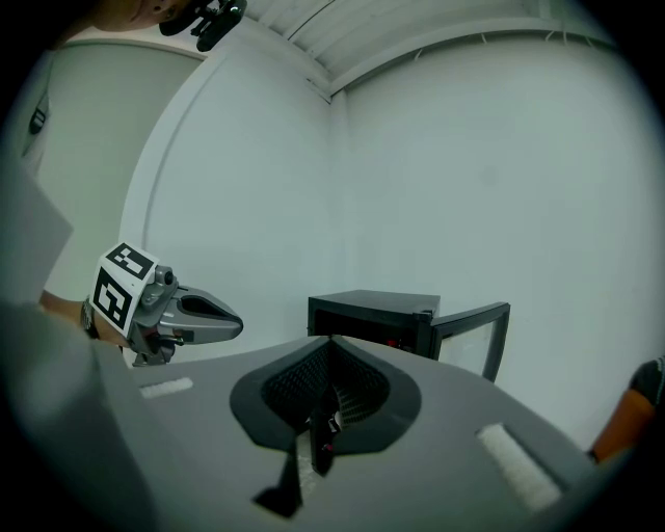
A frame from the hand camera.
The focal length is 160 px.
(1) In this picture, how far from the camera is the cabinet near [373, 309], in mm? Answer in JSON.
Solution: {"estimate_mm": 385}
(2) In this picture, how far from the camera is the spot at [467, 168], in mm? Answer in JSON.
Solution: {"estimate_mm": 517}
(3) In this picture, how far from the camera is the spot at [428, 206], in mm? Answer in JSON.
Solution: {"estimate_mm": 647}
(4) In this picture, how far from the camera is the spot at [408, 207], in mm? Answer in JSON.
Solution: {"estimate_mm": 711}
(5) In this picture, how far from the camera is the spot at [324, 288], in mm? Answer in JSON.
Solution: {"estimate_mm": 951}
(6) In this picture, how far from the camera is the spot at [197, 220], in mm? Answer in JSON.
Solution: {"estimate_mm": 482}
